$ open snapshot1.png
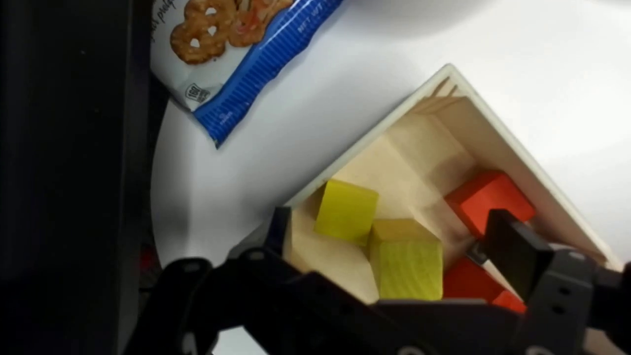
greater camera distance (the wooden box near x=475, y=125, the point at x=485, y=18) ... point at x=485, y=18
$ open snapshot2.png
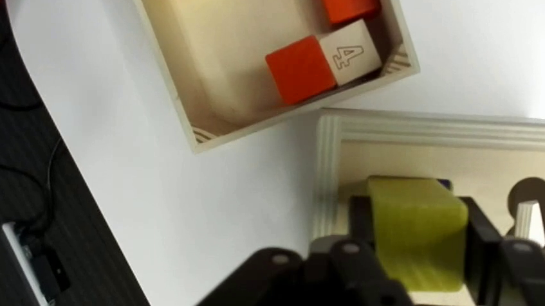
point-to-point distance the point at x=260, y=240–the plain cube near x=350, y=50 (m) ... 0.145
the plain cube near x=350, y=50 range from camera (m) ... 0.273
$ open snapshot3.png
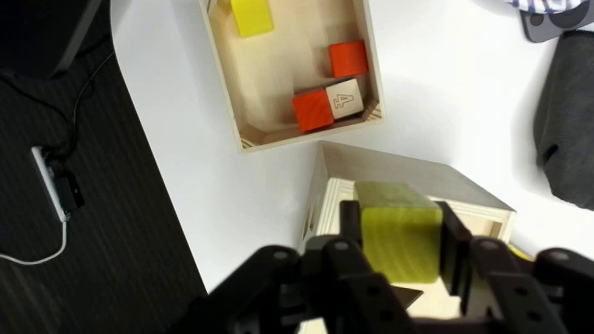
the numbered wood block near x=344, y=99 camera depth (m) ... 0.373
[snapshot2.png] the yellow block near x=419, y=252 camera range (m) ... 0.150
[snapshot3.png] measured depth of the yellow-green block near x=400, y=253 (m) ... 0.144
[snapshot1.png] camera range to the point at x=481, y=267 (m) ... 0.202
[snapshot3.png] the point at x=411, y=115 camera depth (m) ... 0.407
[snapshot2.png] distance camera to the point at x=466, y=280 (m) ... 0.143
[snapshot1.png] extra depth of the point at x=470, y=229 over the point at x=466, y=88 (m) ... 0.059
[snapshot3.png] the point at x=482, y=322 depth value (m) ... 0.093
